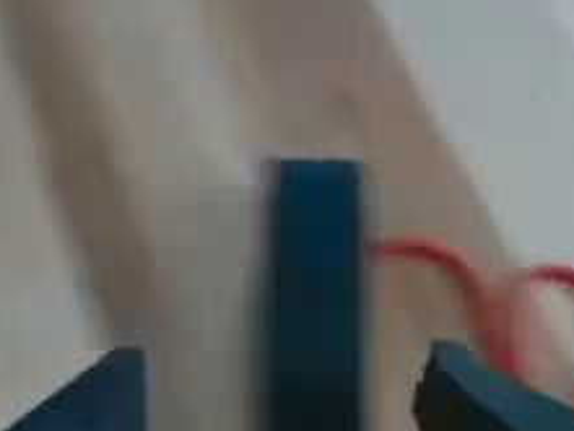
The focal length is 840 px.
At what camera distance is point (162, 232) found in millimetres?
174

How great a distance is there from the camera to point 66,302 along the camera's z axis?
164 mm

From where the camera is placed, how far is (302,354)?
0.498 ft

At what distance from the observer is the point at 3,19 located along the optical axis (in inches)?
7.66

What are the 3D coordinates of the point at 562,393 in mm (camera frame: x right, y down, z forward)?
(53, 35, 169)

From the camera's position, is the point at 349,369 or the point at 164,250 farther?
the point at 164,250

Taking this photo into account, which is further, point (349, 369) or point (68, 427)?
point (349, 369)

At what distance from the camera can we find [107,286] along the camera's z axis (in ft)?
0.547

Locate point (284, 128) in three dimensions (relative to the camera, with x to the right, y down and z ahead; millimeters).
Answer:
(-1, -19, 190)

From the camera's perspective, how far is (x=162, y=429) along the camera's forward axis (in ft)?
0.508

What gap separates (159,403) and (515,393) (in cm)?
8.4

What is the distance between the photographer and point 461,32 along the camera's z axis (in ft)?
0.687

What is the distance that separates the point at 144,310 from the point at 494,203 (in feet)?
0.259

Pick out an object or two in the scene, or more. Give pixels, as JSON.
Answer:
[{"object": "black band", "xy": [312, 299]}]

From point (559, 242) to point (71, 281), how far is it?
0.337 feet

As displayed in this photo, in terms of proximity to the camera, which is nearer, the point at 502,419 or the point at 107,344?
the point at 502,419

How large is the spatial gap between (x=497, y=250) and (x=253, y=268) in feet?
0.170

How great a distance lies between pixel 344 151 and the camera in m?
0.189
